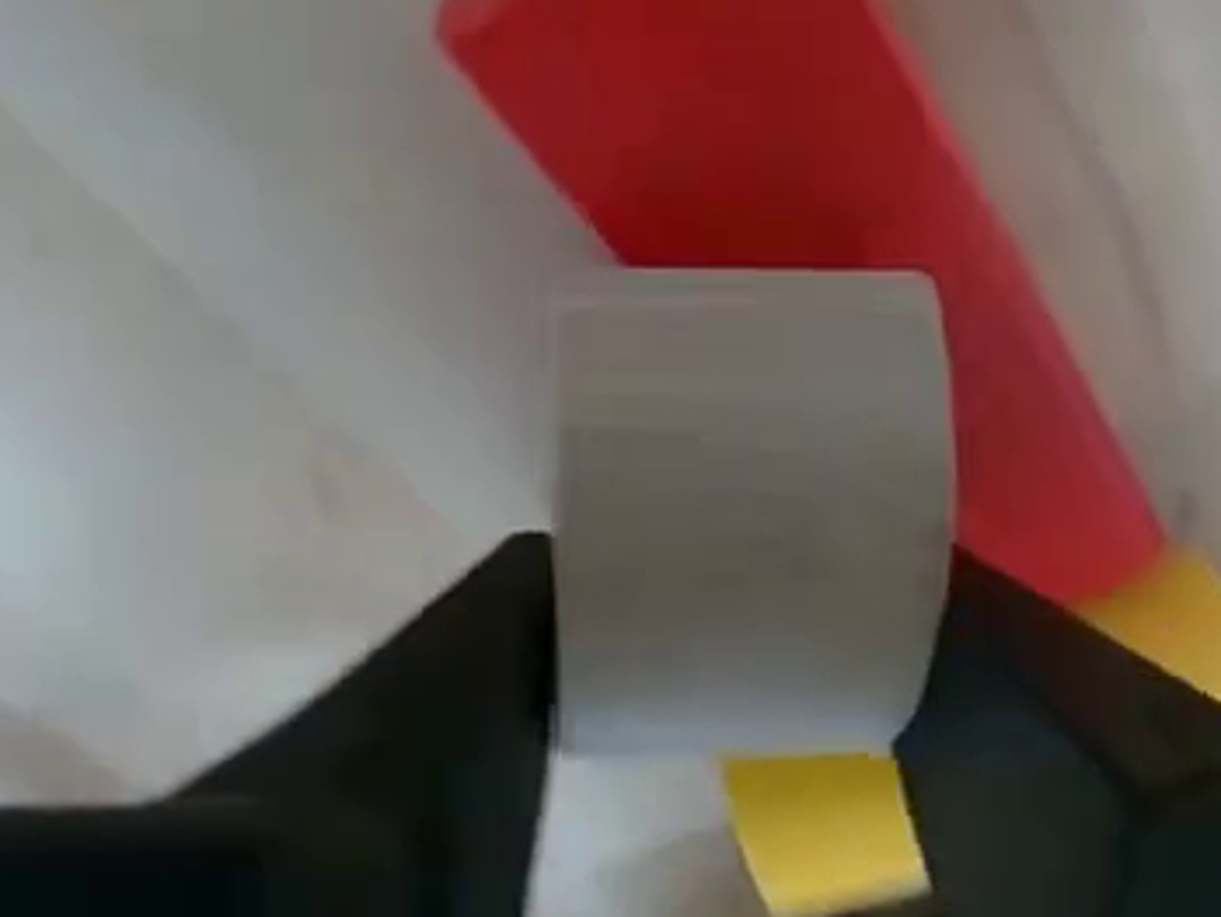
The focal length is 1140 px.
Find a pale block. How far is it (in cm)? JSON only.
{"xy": [748, 493], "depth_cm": 8.7}
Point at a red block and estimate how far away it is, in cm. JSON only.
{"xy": [765, 214], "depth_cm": 10.2}
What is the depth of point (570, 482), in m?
0.086
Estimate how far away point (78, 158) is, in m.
0.107
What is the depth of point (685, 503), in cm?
8.7
